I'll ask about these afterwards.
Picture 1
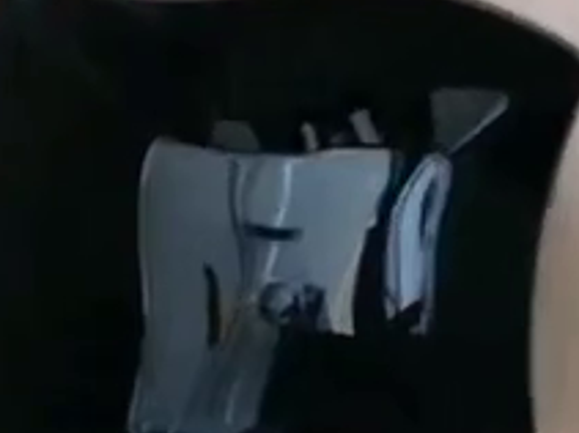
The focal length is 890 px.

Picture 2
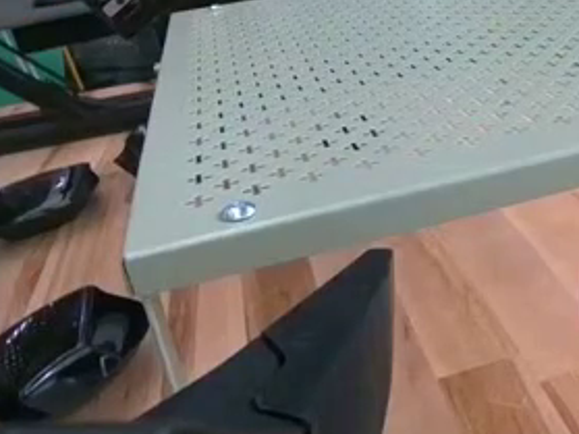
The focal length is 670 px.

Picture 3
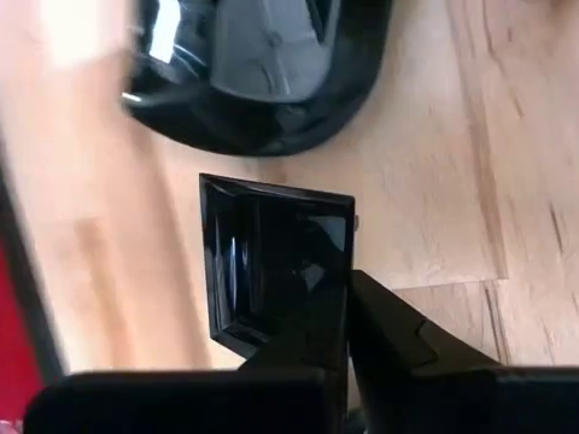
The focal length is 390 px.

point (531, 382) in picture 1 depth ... 14 cm
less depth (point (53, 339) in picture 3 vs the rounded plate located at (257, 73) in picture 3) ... The rounded plate located at (257, 73) in picture 3
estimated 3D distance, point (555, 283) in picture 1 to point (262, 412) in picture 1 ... 5 cm
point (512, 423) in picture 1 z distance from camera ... 13 cm
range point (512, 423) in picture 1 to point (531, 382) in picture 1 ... 1 cm
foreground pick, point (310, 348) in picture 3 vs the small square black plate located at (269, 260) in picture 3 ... Point (310, 348) in picture 3
